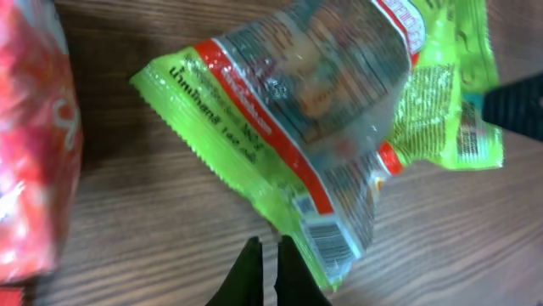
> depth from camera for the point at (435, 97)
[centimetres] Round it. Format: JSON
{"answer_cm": 14}
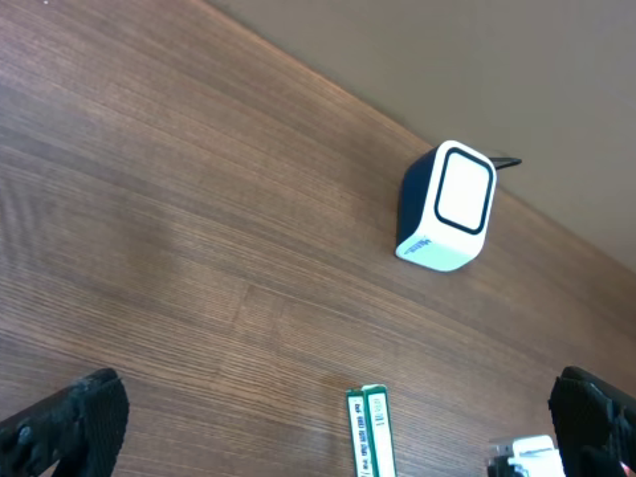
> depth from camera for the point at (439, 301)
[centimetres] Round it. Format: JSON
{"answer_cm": 49}
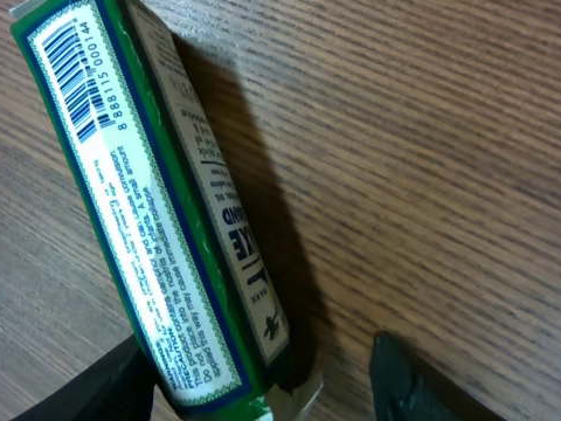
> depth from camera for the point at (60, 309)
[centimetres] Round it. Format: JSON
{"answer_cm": 12}
